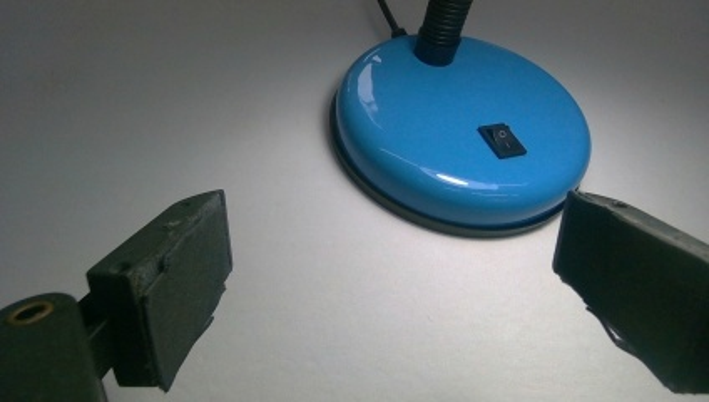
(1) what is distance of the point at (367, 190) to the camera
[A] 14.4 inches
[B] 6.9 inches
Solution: [B]
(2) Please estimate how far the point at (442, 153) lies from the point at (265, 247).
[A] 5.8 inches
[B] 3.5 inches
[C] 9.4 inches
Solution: [B]
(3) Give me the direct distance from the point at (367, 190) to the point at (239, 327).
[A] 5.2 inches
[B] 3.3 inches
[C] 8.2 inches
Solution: [B]
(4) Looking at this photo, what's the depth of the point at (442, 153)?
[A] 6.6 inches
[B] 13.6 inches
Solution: [A]
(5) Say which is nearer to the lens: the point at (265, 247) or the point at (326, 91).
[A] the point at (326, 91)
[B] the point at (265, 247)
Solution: [B]
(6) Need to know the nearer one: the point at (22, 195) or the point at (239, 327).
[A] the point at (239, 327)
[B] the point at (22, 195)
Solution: [A]
